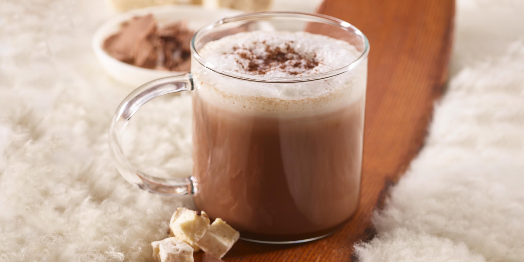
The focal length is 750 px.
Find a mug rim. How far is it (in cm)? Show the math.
Pixel: (282, 14)
Edge pixels: (191, 47), (369, 44)
Size in pixels = √((369 - 191)² + (47 - 44)²) = 178 px
True size ≈ 8.2 cm
Distance = focal length × true size / size in pixels = 750 × 8.2 / 178 = 34.6 cm
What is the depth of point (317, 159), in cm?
32.9
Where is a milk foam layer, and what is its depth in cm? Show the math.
Pixel: (286, 69)
Edge pixels: (192, 70), (364, 75)
Size in pixels = √((364 - 192)² + (75 - 70)²) = 172 px
True size ≈ 7.5 cm
Distance = focal length × true size / size in pixels = 750 × 7.5 / 172 = 32.7 cm
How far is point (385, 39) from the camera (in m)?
0.532
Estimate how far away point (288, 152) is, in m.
0.323
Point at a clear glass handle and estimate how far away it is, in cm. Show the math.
Pixel: (122, 123)
Edge pixels: (146, 189), (149, 82)
Size in pixels = √((149 - 146)² + (189 - 82)²) = 107 px
True size ≈ 4.9 cm
Distance = focal length × true size / size in pixels = 750 × 4.9 / 107 = 34.3 cm
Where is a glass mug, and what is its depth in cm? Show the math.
Pixel: (266, 138)
Edge pixels: (111, 125), (361, 146)
Size in pixels = √((361 - 111)² + (146 - 125)²) = 251 px
True size ≈ 11.1 cm
Distance = focal length × true size / size in pixels = 750 × 11.1 / 251 = 33.2 cm
